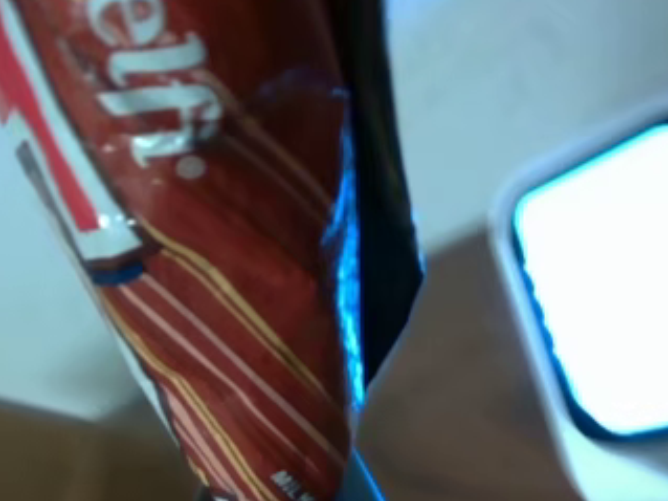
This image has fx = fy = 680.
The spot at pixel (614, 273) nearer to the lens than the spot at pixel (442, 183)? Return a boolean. true
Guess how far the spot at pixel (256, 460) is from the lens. 6.6 cm
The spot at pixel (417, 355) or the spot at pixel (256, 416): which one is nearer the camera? the spot at pixel (256, 416)
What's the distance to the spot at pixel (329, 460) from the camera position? 6.9 cm
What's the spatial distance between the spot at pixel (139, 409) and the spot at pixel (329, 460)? 67.8 cm
